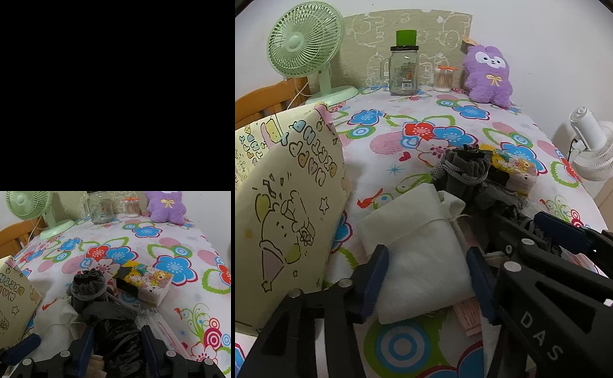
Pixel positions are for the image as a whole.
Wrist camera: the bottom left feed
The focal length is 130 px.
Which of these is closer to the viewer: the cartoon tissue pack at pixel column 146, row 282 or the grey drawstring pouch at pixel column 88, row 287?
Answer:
The grey drawstring pouch
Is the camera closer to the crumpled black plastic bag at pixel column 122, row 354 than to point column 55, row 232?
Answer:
Yes
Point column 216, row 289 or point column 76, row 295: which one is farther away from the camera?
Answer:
Point column 216, row 289
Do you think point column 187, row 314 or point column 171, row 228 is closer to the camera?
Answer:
Point column 187, row 314
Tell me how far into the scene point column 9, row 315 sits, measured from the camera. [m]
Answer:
0.132 m
